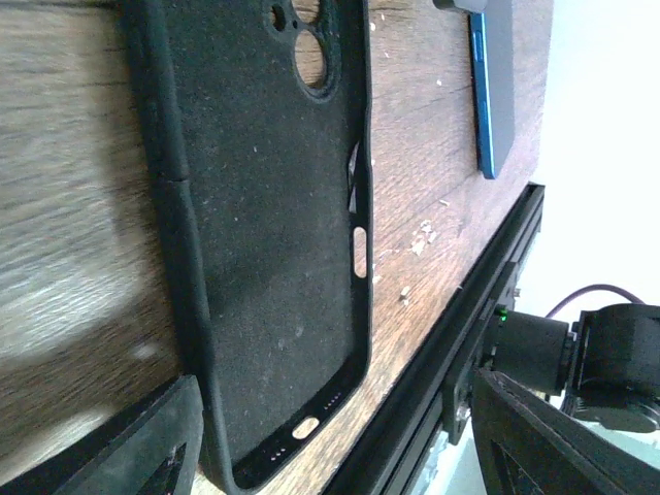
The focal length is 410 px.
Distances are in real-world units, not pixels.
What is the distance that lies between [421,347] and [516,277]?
221 mm

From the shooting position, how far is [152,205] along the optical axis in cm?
8.7

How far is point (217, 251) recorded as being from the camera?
102 mm

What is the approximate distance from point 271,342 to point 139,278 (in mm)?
49

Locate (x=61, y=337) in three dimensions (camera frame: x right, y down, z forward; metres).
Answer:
(-0.052, 0.016, 0.076)

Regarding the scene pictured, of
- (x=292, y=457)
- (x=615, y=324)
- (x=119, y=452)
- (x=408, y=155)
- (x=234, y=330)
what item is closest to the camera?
(x=119, y=452)

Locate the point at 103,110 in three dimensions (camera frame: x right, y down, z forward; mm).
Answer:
(-44, -27, 76)

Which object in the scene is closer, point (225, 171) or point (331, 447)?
point (225, 171)

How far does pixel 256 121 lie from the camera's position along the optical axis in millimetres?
106

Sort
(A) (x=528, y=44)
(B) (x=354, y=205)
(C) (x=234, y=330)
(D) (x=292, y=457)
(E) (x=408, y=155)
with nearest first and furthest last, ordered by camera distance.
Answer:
(C) (x=234, y=330) < (D) (x=292, y=457) < (B) (x=354, y=205) < (E) (x=408, y=155) < (A) (x=528, y=44)

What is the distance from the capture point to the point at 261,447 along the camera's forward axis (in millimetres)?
126

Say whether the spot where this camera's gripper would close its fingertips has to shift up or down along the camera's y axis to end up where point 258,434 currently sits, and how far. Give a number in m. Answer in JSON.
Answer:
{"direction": "down", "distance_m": 0.022}

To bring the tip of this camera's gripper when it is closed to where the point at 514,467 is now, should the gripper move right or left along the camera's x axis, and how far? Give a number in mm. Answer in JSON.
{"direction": "right", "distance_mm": 35}

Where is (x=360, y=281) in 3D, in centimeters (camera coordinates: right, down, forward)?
(1.0, 1.2, 16.1)

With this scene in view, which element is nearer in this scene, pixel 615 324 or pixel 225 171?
pixel 225 171

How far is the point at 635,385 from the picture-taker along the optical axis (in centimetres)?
26.7

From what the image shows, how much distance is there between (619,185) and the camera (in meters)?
0.518

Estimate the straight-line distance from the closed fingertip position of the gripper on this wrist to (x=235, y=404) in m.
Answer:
0.035

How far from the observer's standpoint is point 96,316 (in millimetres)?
81

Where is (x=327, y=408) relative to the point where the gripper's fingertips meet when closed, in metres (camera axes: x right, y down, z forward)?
(-0.003, 0.025, 0.057)

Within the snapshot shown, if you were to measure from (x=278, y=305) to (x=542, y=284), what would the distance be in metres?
0.613

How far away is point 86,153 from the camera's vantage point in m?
0.075

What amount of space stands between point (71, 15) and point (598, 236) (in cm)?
64.0

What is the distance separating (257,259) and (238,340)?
0.91 inches

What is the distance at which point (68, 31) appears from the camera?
6.9 centimetres

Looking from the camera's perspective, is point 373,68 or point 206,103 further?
point 373,68

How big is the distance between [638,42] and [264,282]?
0.548 m
